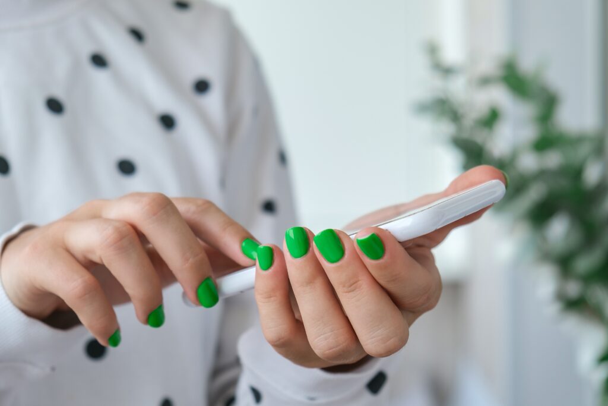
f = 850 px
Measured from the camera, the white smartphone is 35.1 cm away.
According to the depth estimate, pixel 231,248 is 41.1 cm from the camera.
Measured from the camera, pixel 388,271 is 35.6 cm away.
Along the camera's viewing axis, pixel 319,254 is 35.9 cm out.
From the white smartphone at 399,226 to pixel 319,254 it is 3.6 cm.
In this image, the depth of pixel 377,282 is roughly 36.6 cm.
